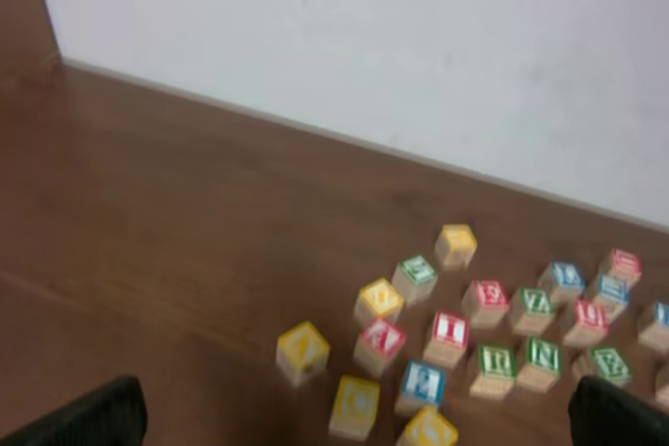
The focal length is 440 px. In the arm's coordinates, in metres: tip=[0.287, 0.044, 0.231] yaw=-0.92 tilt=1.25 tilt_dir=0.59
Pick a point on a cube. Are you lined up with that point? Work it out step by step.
Cube: at (430, 435)
Where the gripper would land if lowered vertically: below the picture
Gap right in the picture ≈ 0.095 m
Gap up in the picture ≈ 0.081 m
Picture right, in the arm's axes = (cos(yaw), sin(yaw)) = (cos(-0.92), sin(-0.92)) = (0.606, -0.796)
Picture up, in the arm's axes = (-sin(yaw), cos(yaw)) = (0.796, 0.606)
Move = gap right * picture right + gap up * picture up = 0.095 * (0.606, -0.796) + 0.081 * (0.796, 0.606) = (0.122, -0.027) m
Target = tip + move = (0.287, 0.044) + (0.122, -0.027) = (0.409, 0.017) m
Distance to move = sqrt(0.122^2 + (-0.027)^2) = 0.125 m
Lined up (within 0.02 m)? 0.125 >= 0.02, so no
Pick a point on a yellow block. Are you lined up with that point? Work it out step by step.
Yellow block: at (303, 346)
Where the gripper would land if lowered vertically: below the picture
Gap right in the picture ≈ 0.002 m
Gap up in the picture ≈ 0.142 m
Picture right, in the arm's axes = (cos(yaw), sin(yaw)) = (cos(-0.92), sin(-0.92)) = (0.606, -0.796)
Picture up, in the arm's axes = (-sin(yaw), cos(yaw)) = (0.796, 0.606)
Move = gap right * picture right + gap up * picture up = 0.002 * (0.606, -0.796) + 0.142 * (0.796, 0.606) = (0.114, 0.084) m
Target = tip + move = (0.287, 0.044) + (0.114, 0.084) = (0.401, 0.128) m
Distance to move = sqrt(0.114^2 + 0.084^2) = 0.142 m
Lined up (within 0.02 m)? 0.142 >= 0.02, so no
